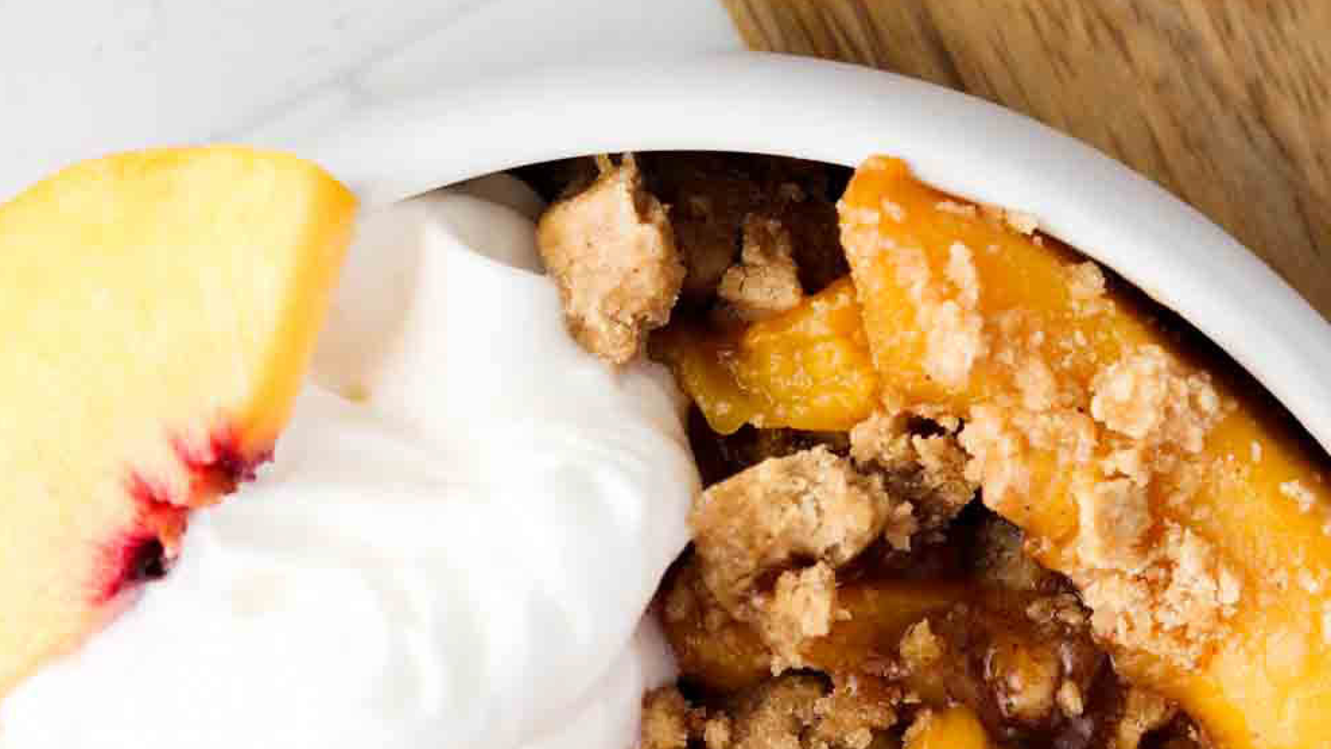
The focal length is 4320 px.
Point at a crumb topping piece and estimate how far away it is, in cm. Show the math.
Pixel: (612, 260)
Endpoints: (602, 159), (621, 365)
Size in the image = √((621 - 602)² + (365 - 159)²) = 207 px
Real size ≈ 1.8 cm
Distance = focal length × real size / size in the image = 4320 × 1.8 / 207 = 37.6 cm
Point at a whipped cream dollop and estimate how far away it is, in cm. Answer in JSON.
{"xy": [367, 629], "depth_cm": 37.9}
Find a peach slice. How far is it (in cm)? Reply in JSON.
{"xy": [47, 433], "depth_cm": 37.1}
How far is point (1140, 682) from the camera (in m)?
0.385
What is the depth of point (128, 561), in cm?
37.8
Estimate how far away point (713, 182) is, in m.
0.399
